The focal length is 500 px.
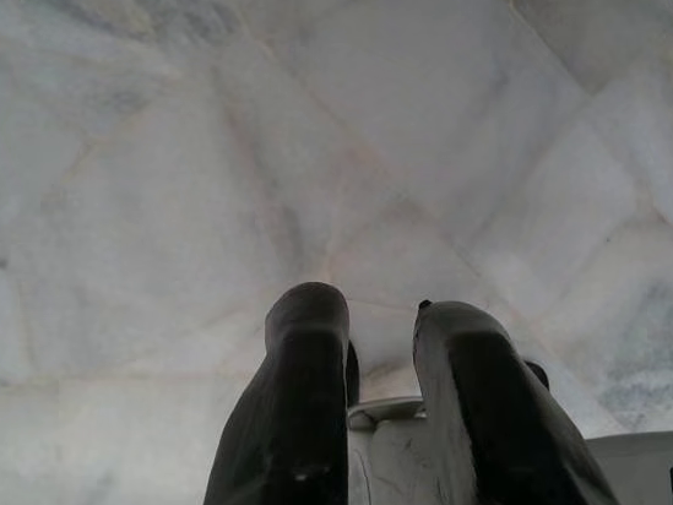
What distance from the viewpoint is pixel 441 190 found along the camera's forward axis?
2.220 ft

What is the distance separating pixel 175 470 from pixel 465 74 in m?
0.652

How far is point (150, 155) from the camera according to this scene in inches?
25.47

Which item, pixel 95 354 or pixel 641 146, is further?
pixel 641 146

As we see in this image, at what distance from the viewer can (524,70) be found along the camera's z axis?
70.0 cm

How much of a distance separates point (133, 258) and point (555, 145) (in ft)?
1.950

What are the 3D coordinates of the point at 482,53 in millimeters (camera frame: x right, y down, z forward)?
(203, -277, 694)

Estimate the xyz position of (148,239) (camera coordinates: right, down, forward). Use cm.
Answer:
(-24.2, -1.6, 64.2)

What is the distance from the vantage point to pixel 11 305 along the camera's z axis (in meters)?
0.624

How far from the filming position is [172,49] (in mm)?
655

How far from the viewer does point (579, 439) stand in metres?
0.077

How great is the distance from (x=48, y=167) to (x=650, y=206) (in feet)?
2.704

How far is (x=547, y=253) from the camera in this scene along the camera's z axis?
68.8 cm

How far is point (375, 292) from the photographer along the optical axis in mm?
661

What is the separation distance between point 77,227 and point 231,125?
23.6cm

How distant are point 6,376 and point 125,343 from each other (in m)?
0.151

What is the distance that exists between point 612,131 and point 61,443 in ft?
2.798

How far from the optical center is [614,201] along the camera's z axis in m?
0.704

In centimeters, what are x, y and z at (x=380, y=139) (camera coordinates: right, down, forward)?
(5.9, -15.2, 67.2)
